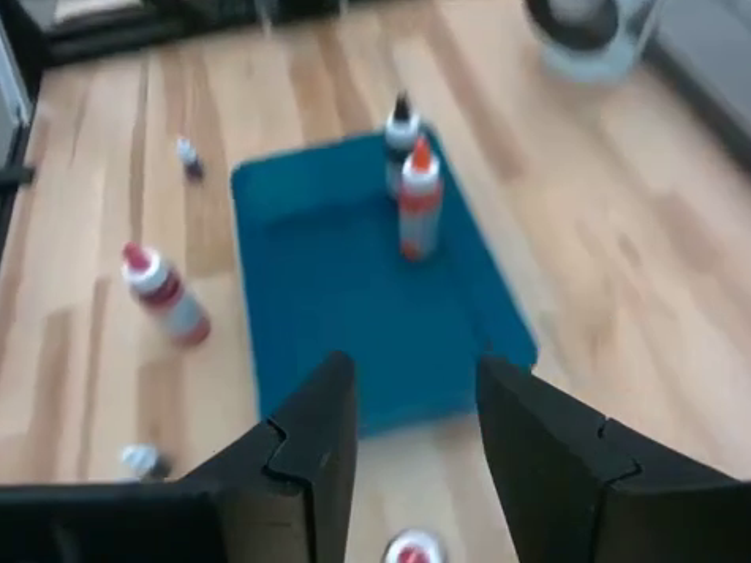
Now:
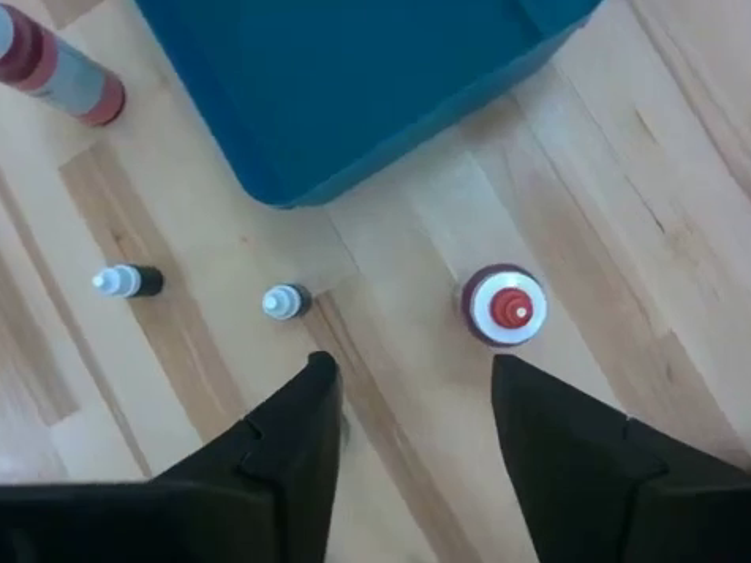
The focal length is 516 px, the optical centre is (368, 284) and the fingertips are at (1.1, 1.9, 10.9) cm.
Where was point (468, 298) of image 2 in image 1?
[387, 551]
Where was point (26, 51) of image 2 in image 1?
[167, 290]
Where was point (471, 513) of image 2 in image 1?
out of view
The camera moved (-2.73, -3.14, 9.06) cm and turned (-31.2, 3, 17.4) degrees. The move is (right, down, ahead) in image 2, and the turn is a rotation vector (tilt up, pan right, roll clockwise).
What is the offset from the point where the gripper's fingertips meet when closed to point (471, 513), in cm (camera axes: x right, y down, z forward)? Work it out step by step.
Match in image 1: out of view, so can't triangulate
Depth by eye ≈ 29.2 cm
Right of the camera = (x - centre x) · depth / focal length = (471 - 368) · 29.2 / 516 = 5.8 cm
Down from the camera = (y - centre y) · depth / focal length = (513 - 284) · 29.2 / 516 = 13.0 cm
From the fingertips = (right, down, depth) - fingertips = (5.8, 13.0, 29.2) - (1.1, 1.9, 10.9) = (4.7, 11.1, 18.3) cm
Between the fingers? no
